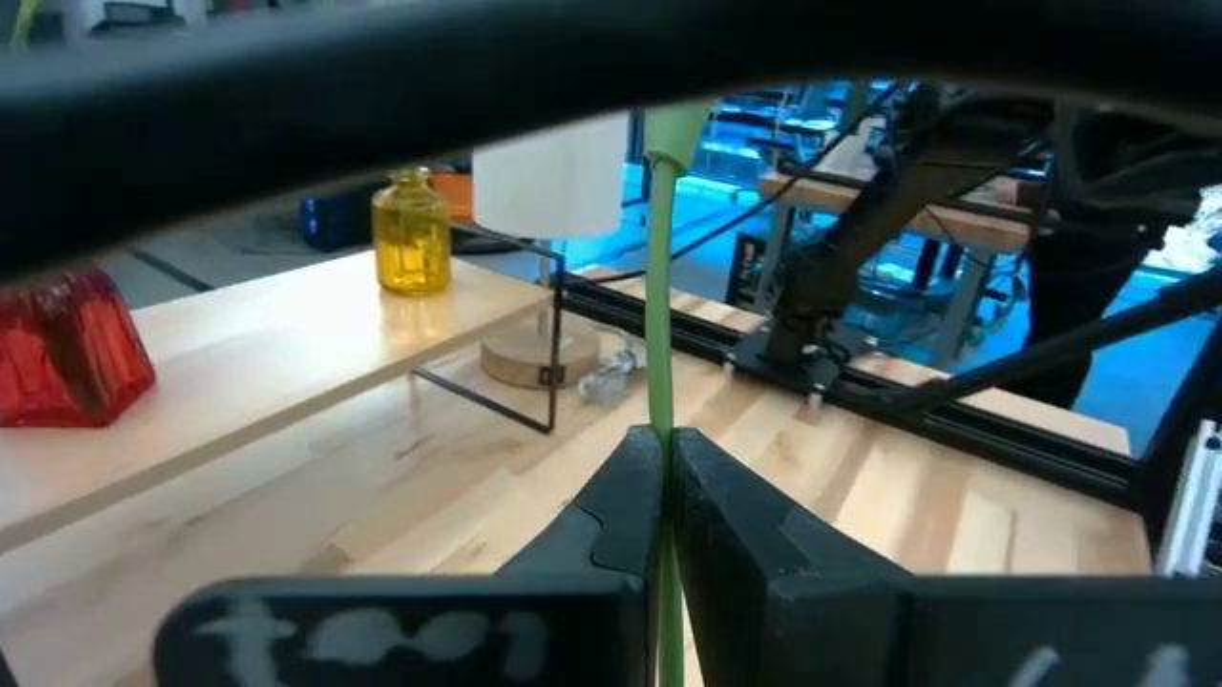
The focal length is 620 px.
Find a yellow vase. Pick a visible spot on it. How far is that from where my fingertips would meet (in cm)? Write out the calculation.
Where the fingertips would meet: at (672, 457), depth: about 11.0 cm
Yellow vase: at (409, 207), depth: about 48.1 cm
Forward = object depth - fingertip depth = 48.1 - 11.0 = 37.1 cm
Right of the fingertips: about -17.0 cm
Down from the fingertips: about -13.0 cm
Total distance = sqrt(forward^2 + right^2 + down^2) = sqrt(37.1^2 + (-17.0)^2 + (-13.0)^2) = 42.8 cm
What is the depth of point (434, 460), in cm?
54.8
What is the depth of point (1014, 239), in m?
1.568
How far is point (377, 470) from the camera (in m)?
0.530
